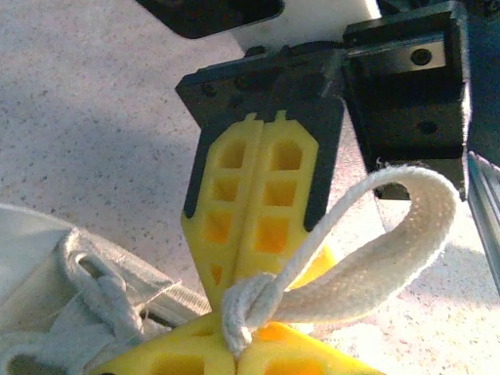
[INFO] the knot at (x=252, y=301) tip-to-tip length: 1.5 cm
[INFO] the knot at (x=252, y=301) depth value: 7.3 cm
